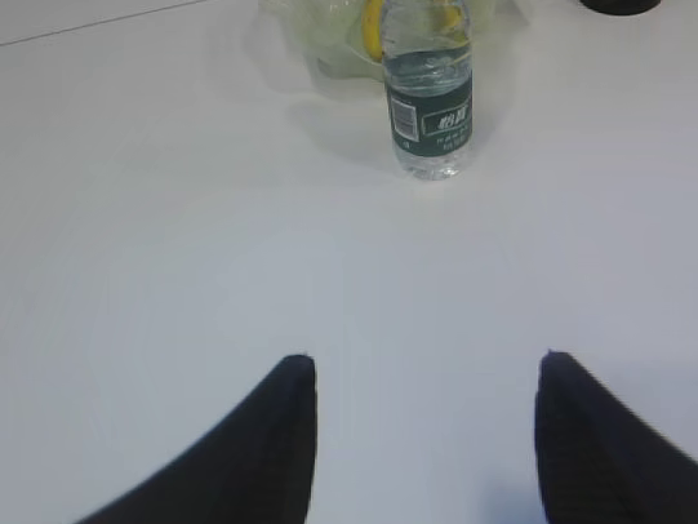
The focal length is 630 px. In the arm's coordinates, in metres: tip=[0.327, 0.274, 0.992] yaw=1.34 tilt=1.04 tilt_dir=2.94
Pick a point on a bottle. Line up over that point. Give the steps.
Bottle: at (426, 21)
Where the gripper would land: below the picture
Gap right in the picture ≈ -0.001 m
Gap up in the picture ≈ 0.283 m
Picture right, in the arm's axes = (cos(yaw), sin(yaw)) = (cos(1.34), sin(1.34)) = (0.229, 0.973)
Picture up, in the arm's axes = (-sin(yaw), cos(yaw)) = (-0.973, 0.229)
Move = gap right * picture right + gap up * picture up = -0.001 * (0.229, 0.973) + 0.283 * (-0.973, 0.229) = (-0.276, 0.064) m
New position = tip + move = (0.327, 0.274) + (-0.276, 0.064) = (0.051, 0.338) m
Length of the move = sqrt((-0.276)^2 + 0.064^2) = 0.283 m
Lined up before the move (within 0.02 m)? 0.283 >= 0.02, so no
